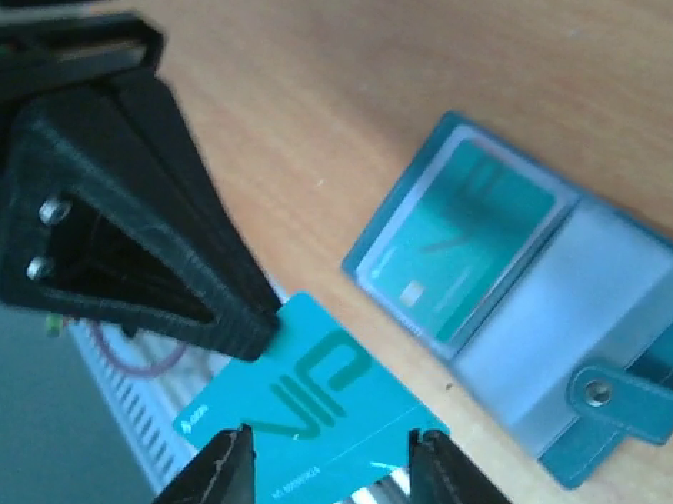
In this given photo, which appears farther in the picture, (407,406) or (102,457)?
(102,457)

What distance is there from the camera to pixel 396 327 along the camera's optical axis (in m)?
0.29

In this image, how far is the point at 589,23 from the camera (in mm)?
261

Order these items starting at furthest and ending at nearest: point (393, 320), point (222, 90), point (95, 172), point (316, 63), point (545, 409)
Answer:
point (222, 90), point (316, 63), point (393, 320), point (545, 409), point (95, 172)

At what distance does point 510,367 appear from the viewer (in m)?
0.24

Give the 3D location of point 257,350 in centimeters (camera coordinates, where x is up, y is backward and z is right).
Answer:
(-2.6, -14.8, -2.1)

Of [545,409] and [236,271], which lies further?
[545,409]

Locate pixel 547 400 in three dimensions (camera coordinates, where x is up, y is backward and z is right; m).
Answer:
(-0.059, -0.223, 0.084)

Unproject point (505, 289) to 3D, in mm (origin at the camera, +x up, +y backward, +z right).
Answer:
(-17, -254, 76)

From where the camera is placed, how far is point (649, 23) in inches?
9.70

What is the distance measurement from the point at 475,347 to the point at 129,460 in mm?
273

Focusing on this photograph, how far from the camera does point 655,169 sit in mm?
237

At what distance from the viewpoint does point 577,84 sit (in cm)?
26.0

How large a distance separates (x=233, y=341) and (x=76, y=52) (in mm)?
91

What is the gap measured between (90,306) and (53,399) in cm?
36.7

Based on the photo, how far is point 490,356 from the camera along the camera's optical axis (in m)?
0.25

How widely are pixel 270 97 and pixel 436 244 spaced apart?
0.551ft

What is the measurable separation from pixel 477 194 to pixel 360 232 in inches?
2.97

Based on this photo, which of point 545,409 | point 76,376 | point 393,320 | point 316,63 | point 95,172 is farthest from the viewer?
point 76,376

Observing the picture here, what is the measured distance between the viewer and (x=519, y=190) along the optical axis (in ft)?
0.84

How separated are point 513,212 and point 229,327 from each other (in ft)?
0.52

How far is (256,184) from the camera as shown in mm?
368

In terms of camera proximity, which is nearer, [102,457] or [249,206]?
[249,206]
